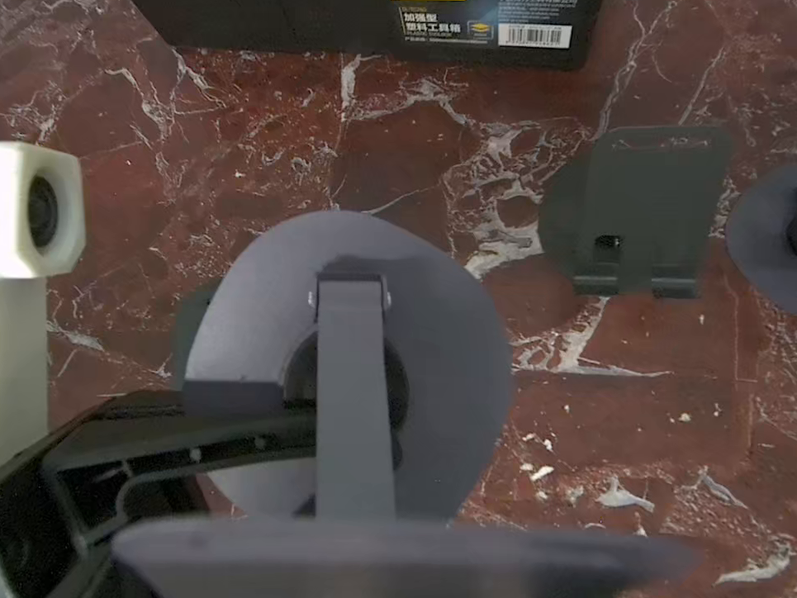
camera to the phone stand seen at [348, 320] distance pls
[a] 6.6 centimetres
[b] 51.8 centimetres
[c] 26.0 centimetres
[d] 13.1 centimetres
d
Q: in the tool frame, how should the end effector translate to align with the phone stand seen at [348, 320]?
0.5 centimetres right, then 1.7 centimetres up
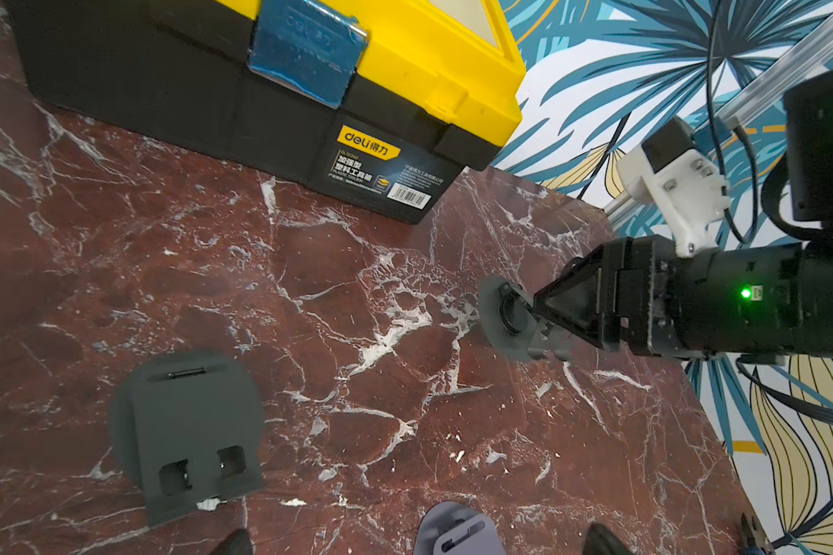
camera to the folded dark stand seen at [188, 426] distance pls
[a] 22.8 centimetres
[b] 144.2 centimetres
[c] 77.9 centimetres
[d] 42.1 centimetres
a
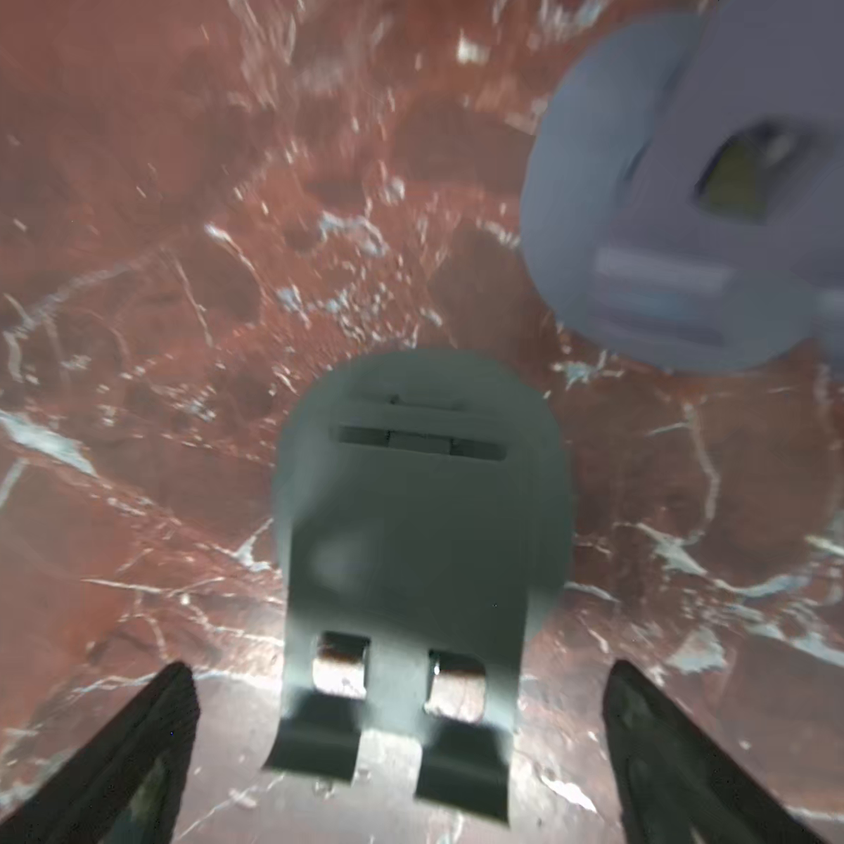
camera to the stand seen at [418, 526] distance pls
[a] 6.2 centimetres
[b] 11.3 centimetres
b
